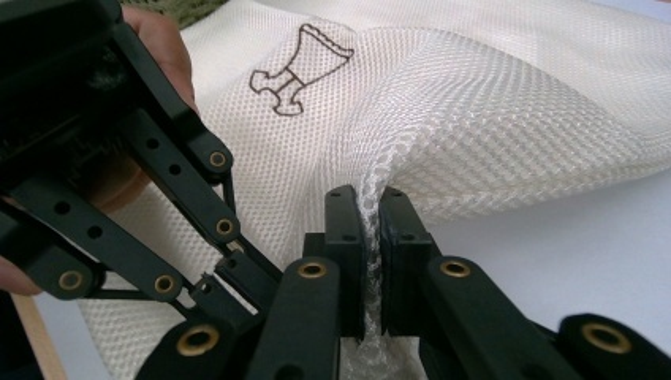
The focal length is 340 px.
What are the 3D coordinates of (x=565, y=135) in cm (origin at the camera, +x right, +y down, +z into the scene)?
(9.0, -2.2, 13.3)

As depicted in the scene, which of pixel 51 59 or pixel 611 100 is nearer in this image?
pixel 51 59

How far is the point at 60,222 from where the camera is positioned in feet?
0.33

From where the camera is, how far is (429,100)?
0.422 ft

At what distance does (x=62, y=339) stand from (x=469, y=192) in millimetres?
206

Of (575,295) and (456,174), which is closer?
(456,174)

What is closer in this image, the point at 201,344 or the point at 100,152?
the point at 201,344

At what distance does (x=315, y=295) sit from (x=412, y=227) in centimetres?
3.1

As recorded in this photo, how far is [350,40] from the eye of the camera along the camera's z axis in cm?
24.4

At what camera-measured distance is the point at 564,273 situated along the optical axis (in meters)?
0.17

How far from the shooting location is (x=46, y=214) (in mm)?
99

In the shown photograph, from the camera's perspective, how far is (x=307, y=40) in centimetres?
24.4

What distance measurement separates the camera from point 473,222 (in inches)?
7.68

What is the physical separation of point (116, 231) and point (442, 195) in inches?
4.35

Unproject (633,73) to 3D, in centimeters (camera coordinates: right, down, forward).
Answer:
(21.0, -8.2, 23.9)

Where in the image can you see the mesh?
(475, 102)

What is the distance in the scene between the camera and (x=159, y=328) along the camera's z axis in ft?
0.42

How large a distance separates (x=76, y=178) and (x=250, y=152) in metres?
0.11
